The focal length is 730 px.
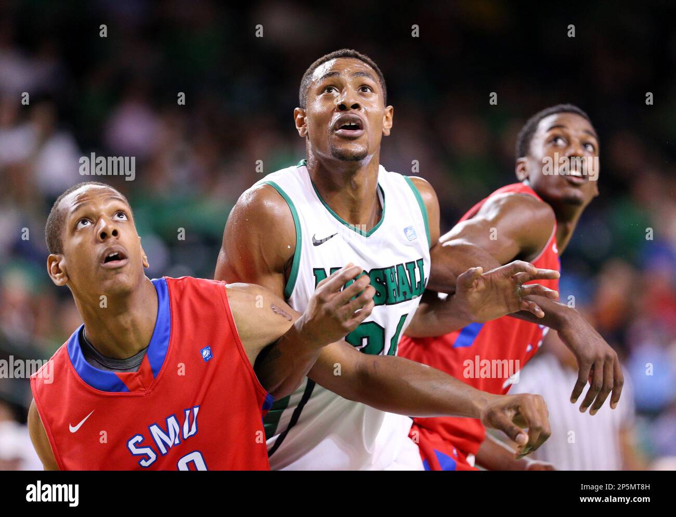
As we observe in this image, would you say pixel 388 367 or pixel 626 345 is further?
pixel 626 345

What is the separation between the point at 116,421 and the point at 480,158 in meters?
3.55

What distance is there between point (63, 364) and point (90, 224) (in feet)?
1.41

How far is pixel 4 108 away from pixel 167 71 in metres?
1.07

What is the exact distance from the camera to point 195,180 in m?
4.76

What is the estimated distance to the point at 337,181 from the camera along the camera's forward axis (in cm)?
266

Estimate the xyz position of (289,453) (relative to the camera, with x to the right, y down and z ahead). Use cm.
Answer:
(-18, 72, 270)

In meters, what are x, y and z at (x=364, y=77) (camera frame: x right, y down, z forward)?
(0.10, -0.66, 2.67)

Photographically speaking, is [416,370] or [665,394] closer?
[416,370]

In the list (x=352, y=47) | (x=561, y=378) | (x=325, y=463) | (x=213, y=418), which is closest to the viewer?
(x=213, y=418)

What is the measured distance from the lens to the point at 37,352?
3.76 metres

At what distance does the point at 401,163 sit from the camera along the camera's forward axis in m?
4.86

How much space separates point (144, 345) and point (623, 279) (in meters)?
3.60

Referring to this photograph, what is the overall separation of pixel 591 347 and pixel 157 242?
112 inches

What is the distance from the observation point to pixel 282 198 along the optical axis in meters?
2.55

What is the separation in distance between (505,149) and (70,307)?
9.95ft

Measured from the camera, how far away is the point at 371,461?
2.71m

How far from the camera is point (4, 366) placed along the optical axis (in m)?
3.59

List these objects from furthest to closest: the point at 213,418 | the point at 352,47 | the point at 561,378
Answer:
1. the point at 352,47
2. the point at 561,378
3. the point at 213,418

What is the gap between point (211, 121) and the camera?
5.02 m

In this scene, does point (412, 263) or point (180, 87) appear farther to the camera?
point (180, 87)

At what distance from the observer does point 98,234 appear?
7.14 feet

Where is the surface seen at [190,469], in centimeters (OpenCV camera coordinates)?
(-45, 64, 221)
